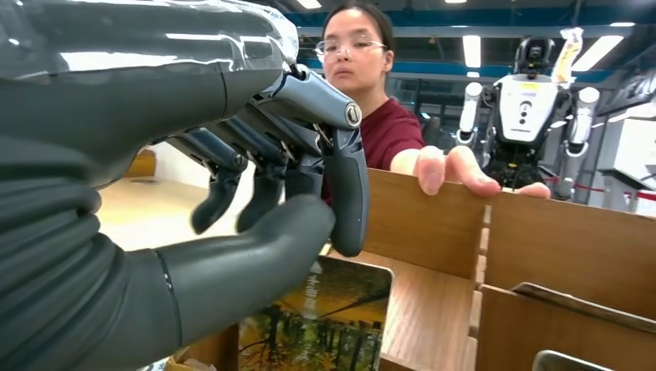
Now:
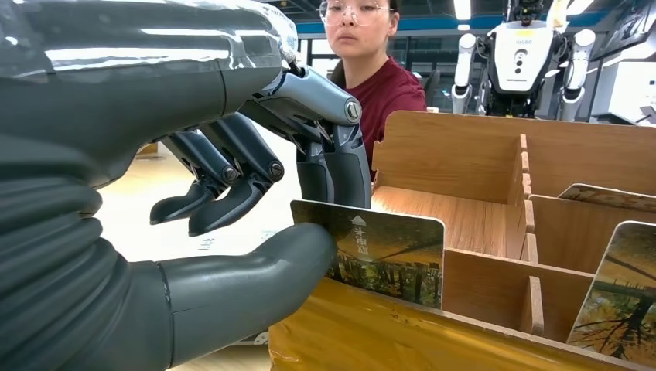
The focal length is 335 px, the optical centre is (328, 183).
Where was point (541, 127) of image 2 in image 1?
[510, 199]
